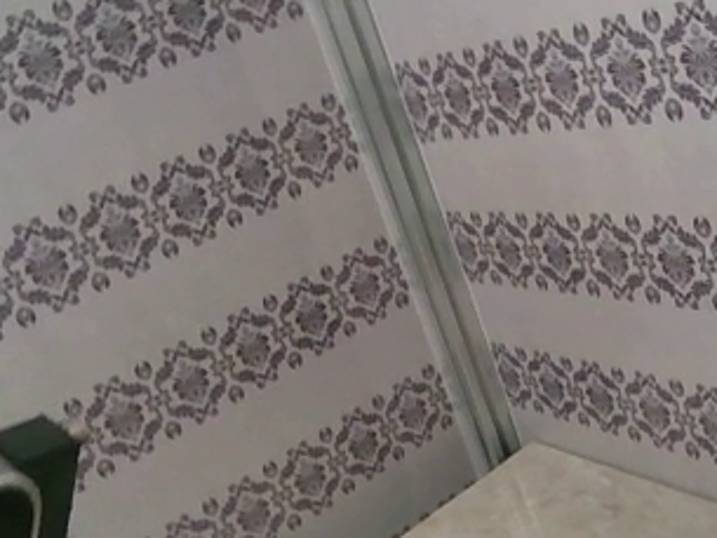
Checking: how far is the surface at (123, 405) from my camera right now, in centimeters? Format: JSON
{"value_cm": 73.5}
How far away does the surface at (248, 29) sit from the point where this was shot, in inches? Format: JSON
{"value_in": 30.1}
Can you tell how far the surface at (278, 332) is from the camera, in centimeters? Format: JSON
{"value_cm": 79.9}
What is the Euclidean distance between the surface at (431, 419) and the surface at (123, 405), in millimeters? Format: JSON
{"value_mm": 299}
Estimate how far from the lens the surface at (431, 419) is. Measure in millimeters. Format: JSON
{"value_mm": 886}
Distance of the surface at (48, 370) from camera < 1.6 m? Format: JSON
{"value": true}
